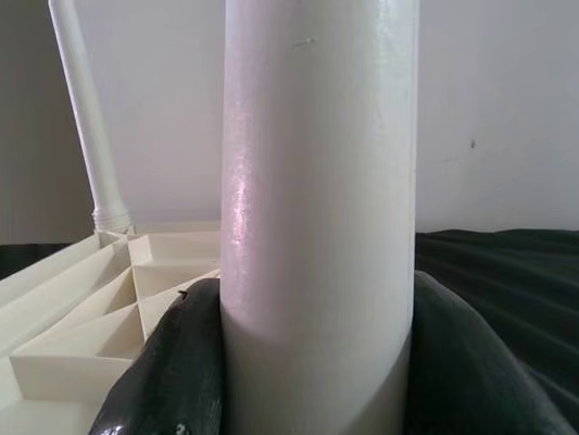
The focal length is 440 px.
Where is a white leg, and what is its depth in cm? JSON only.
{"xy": [319, 71], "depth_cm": 6.3}
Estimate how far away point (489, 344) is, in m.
0.06
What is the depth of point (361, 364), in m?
0.07
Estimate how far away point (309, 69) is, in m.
0.06
